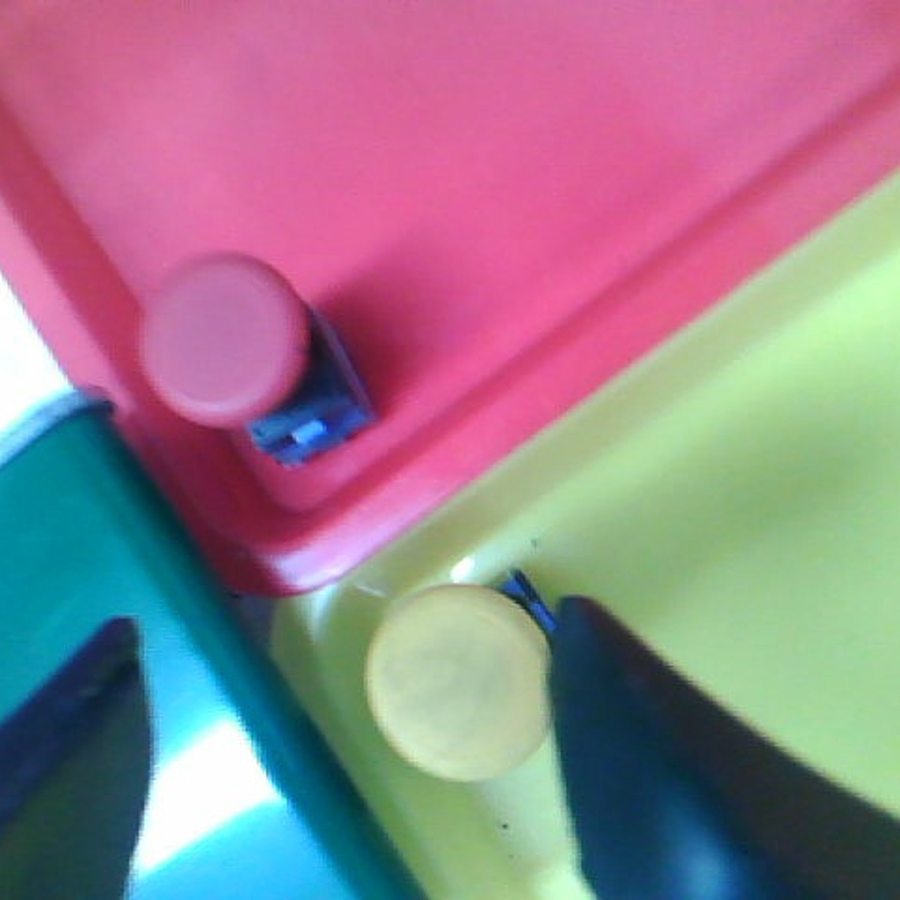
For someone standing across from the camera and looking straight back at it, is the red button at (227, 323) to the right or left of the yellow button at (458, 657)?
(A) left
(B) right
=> (B) right
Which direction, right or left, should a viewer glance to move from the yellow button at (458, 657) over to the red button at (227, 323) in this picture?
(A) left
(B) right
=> (A) left
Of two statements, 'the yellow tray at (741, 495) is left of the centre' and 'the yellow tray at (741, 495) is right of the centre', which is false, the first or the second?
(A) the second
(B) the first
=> (B) the first
